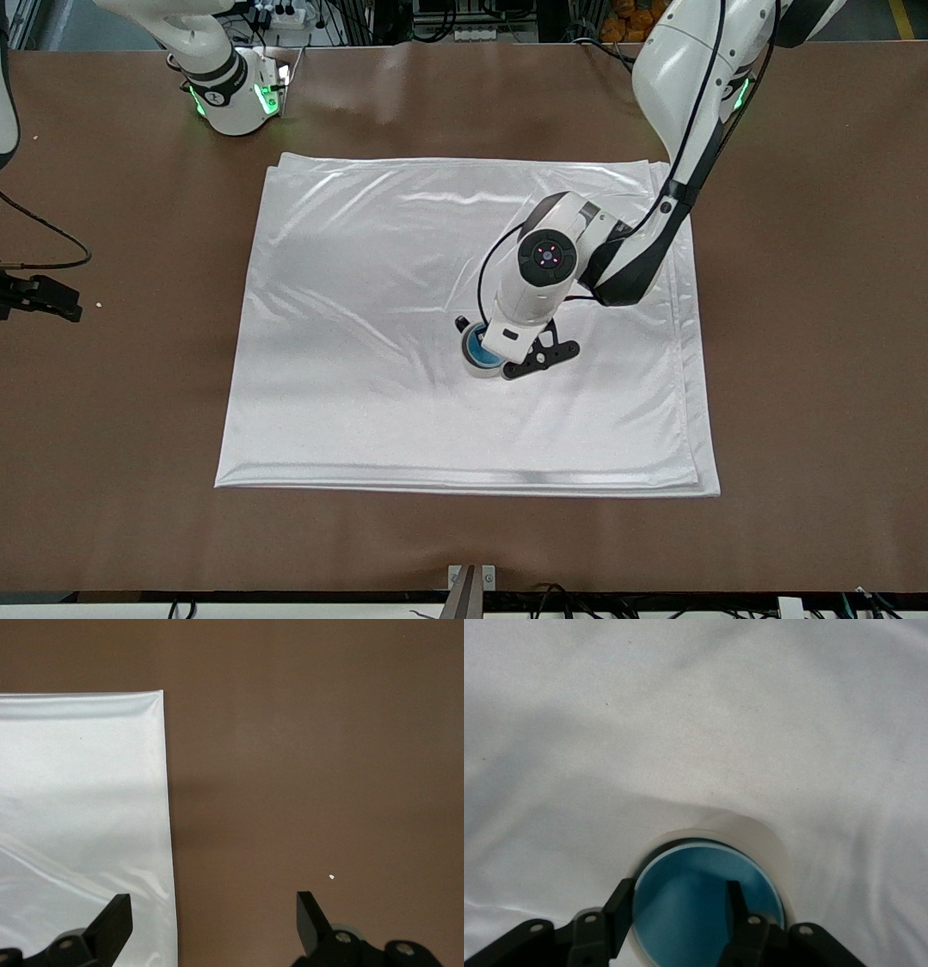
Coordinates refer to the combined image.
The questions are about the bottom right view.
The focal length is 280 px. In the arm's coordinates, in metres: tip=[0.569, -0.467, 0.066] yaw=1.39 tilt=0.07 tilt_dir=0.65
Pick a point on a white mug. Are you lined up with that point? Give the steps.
White mug: pixel (772, 844)
Spot straight below the gripper: (680, 898)
Error right in the image ≈ 0.071 m
Error up in the image ≈ 0.015 m
Image right, in the arm's axes = (cos(yaw), sin(yaw)) = (cos(1.39), sin(1.39)) = (0.180, 0.984)
Image up, in the arm's axes = (-sin(yaw), cos(yaw)) = (-0.984, 0.180)
Move = error right × image right + error up × image up = 0.071 × (0.180, 0.984) + 0.015 × (-0.984, 0.180) = (-0.002, 0.073) m
New position = tip + move = (0.569, -0.467) + (-0.002, 0.073) = (0.567, -0.394) m
Distance to move = √((-0.002)² + 0.073²) = 0.073 m
Lined up (within 0.02 m)? 0.073 ≥ 0.02, so no
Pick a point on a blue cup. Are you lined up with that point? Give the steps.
Blue cup: pixel (703, 910)
Spot straight below the gripper: (680, 898)
Error right in the image ≈ 0.014 m
Error up in the image ≈ -0.009 m
Image right, in the arm's axes = (cos(yaw), sin(yaw)) = (cos(1.39), sin(1.39)) = (0.180, 0.984)
Image up, in the arm's axes = (-sin(yaw), cos(yaw)) = (-0.984, 0.180)
Move = error right × image right + error up × image up = 0.014 × (0.180, 0.984) + (-0.009) × (-0.984, 0.180) = (0.011, 0.012) m
New position = tip + move = (0.569, -0.467) + (0.011, 0.012) = (0.580, -0.455) m
Distance to move = √(0.011² + 0.012²) = 0.016 m
Lined up (within 0.02 m)? 0.016 < 0.02, so yes
